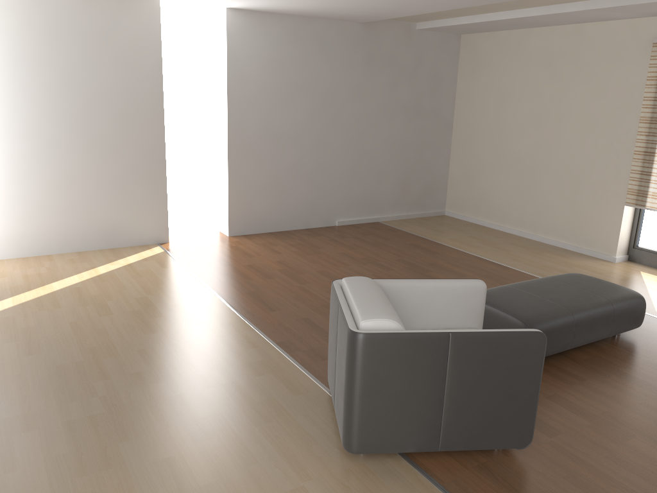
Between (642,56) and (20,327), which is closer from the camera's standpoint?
(20,327)

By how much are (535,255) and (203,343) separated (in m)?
4.06

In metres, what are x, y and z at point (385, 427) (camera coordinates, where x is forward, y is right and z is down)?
(2.61, 0.26, 0.83)

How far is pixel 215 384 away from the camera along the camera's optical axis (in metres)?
3.33

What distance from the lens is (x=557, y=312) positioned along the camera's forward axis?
373 centimetres

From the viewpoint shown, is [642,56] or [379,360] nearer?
[379,360]

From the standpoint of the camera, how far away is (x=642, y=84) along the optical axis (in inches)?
227

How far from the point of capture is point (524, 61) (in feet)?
22.8

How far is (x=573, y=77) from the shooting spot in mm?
6409

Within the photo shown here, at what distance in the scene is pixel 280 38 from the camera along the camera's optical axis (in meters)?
6.45

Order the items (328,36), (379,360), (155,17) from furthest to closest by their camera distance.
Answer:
1. (328,36)
2. (155,17)
3. (379,360)

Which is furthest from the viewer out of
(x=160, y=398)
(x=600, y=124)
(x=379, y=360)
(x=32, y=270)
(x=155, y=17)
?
(x=600, y=124)

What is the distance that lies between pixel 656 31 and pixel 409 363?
16.2 ft

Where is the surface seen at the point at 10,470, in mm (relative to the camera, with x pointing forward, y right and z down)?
(2524, -1410, 992)

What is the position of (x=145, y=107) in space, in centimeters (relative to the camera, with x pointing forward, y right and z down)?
(587, -188, -143)

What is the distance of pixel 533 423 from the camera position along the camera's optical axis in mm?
2704

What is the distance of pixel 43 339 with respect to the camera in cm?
383

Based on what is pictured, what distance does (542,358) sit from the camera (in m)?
2.62

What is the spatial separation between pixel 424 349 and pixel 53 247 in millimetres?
4540

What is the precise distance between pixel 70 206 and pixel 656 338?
5.35 m

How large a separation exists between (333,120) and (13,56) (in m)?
3.49

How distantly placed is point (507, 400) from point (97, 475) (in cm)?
188

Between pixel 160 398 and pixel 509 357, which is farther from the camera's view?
pixel 160 398
